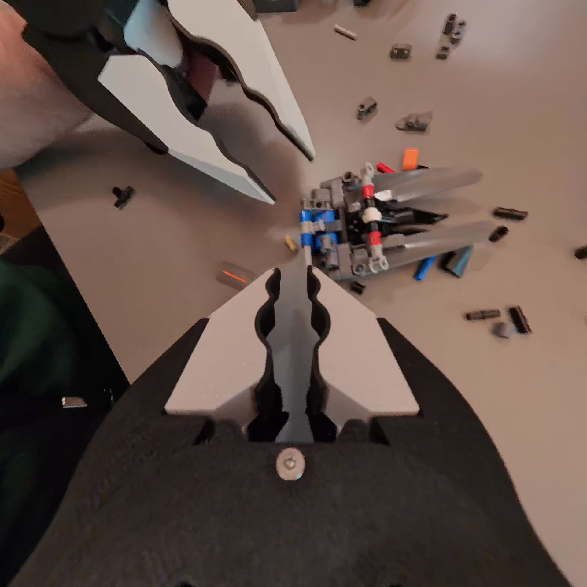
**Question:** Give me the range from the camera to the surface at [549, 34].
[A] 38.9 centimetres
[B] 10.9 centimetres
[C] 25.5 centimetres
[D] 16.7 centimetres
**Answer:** [D] 16.7 centimetres

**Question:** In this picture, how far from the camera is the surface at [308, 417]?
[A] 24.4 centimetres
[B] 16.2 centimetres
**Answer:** [B] 16.2 centimetres

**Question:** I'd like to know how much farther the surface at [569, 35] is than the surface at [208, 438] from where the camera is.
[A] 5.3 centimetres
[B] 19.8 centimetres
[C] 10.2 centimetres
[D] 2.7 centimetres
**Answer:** [C] 10.2 centimetres

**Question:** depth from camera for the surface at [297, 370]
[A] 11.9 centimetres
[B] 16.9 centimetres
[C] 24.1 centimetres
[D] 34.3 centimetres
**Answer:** [B] 16.9 centimetres

